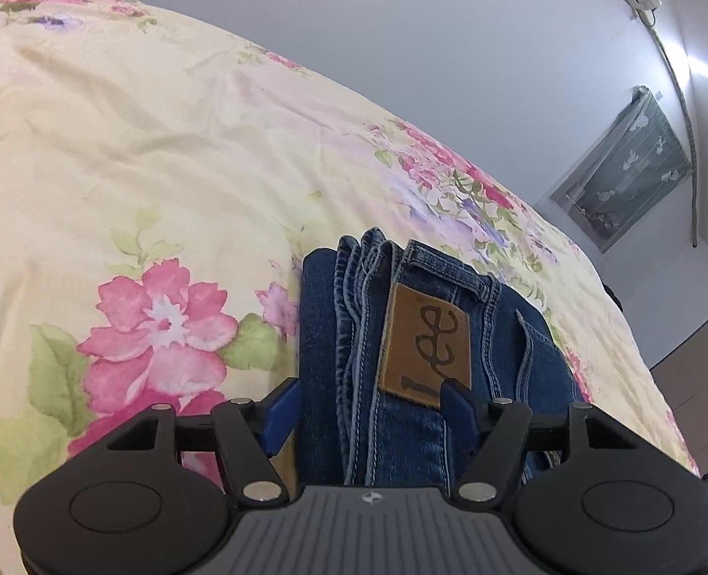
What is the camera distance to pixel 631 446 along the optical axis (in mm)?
62

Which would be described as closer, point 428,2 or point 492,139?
point 428,2

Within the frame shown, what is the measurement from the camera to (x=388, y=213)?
330mm

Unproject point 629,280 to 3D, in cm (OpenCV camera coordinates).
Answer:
(228.2, -7.8, 241.3)

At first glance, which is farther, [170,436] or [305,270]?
[305,270]

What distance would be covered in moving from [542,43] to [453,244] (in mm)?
1700

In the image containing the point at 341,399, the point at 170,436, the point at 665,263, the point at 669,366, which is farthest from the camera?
the point at 665,263

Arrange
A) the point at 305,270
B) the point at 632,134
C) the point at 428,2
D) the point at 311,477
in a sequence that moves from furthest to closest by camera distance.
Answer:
1. the point at 632,134
2. the point at 428,2
3. the point at 305,270
4. the point at 311,477

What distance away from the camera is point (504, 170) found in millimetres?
1822

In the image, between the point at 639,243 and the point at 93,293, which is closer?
the point at 93,293

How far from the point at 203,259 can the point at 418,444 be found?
0.463ft

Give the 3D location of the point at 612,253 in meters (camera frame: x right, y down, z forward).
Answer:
(1.913, -0.267, 2.222)

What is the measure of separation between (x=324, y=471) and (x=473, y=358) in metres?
0.11

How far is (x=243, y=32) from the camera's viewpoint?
4.156 feet

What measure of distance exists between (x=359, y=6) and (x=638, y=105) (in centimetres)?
165.0

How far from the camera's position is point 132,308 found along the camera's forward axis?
0.14m

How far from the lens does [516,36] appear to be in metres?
1.30

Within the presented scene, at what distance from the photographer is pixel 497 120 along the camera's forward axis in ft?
5.29

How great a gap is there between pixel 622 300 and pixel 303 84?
3.11 meters

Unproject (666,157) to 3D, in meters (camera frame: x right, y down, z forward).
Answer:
(2.068, -0.900, 1.654)

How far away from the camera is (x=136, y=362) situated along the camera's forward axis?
125 millimetres

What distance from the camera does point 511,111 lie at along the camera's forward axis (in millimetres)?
1575

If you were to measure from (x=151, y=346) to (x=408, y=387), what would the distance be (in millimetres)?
115
